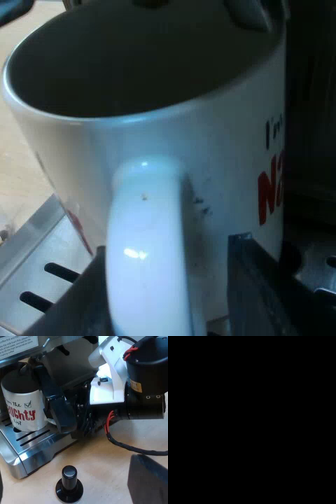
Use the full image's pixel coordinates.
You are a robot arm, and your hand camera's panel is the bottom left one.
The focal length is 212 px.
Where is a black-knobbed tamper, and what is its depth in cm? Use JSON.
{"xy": [69, 484], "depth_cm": 34.3}
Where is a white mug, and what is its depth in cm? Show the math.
Pixel: (19, 404)
Opposite edges: (16, 369), (33, 430)
Span in pixels = √((33 − 16)² + (430 − 369)²) = 63 px
Actual span ≈ 11.5 cm
Distance = focal length × actual span / span in pixels = 212 × 11.5 / 63 = 38.7 cm
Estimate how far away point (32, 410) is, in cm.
36.6
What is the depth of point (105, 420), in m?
0.33
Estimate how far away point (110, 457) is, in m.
0.43
